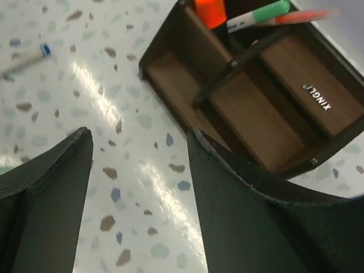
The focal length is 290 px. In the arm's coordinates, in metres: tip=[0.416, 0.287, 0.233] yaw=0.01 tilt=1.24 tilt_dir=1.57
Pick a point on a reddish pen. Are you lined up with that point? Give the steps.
Reddish pen: pixel (304, 15)
Going straight down, the gripper lands at: (135, 178)
Gap right in the image ≈ 0.137 m
Gap up in the image ≈ 0.114 m
Image right, in the arm's axes = (cos(yaw), sin(yaw)) = (cos(0.01), sin(0.01)) = (1.000, 0.010)
Image up, in the arm's axes = (-sin(yaw), cos(yaw)) = (-0.010, 1.000)
Move = gap right × image right + gap up × image up = 0.137 × (1.000, 0.010) + 0.114 × (-0.010, 1.000) = (0.136, 0.115) m
New position = tip + move = (0.416, 0.287) + (0.136, 0.115) = (0.552, 0.402) m
Length of the move = √(0.136² + 0.115²) = 0.178 m
Lined up (within 0.02 m)? 0.178 ≥ 0.02, so no
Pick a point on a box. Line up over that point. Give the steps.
Box: pixel (247, 101)
Going straight down, the gripper lands at: (135, 178)
Gap right in the image ≈ 0.111 m
Gap up in the image ≈ 0.065 m
Image right, in the arm's axes = (cos(yaw), sin(yaw)) = (cos(0.01), sin(0.01)) = (1.000, 0.010)
Image up, in the arm's axes = (-sin(yaw), cos(yaw)) = (-0.010, 1.000)
Move = gap right × image right + gap up × image up = 0.111 × (1.000, 0.010) + 0.065 × (-0.010, 1.000) = (0.110, 0.066) m
New position = tip + move = (0.416, 0.287) + (0.110, 0.066) = (0.526, 0.353) m
Length of the move = √(0.110² + 0.066²) = 0.128 m
Lined up already (within 0.02 m)? 0.128 ≥ 0.02, so no
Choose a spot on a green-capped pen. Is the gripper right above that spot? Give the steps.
Green-capped pen: pixel (259, 15)
Going straight down, the gripper lands at: (135, 178)
Gap right in the image ≈ 0.111 m
Gap up in the image ≈ 0.131 m
Image right, in the arm's axes = (cos(yaw), sin(yaw)) = (cos(0.01), sin(0.01)) = (1.000, 0.010)
Image up, in the arm's axes = (-sin(yaw), cos(yaw)) = (-0.010, 1.000)
Move = gap right × image right + gap up × image up = 0.111 × (1.000, 0.010) + 0.131 × (-0.010, 1.000) = (0.110, 0.132) m
New position = tip + move = (0.416, 0.287) + (0.110, 0.132) = (0.526, 0.419) m
Length of the move = √(0.110² + 0.132²) = 0.172 m
Lined up (within 0.02 m)? 0.172 ≥ 0.02, so no
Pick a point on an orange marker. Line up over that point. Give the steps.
Orange marker: pixel (210, 5)
Going straight down, the gripper lands at: (135, 178)
Gap right in the image ≈ 0.066 m
Gap up in the image ≈ 0.140 m
Image right, in the arm's axes = (cos(yaw), sin(yaw)) = (cos(0.01), sin(0.01)) = (1.000, 0.010)
Image up, in the arm's axes = (-sin(yaw), cos(yaw)) = (-0.010, 1.000)
Move = gap right × image right + gap up × image up = 0.066 × (1.000, 0.010) + 0.140 × (-0.010, 1.000) = (0.065, 0.141) m
New position = tip + move = (0.416, 0.287) + (0.065, 0.141) = (0.481, 0.428) m
Length of the move = √(0.065² + 0.141²) = 0.155 m
Lined up already (within 0.02 m)? 0.155 ≥ 0.02, so no
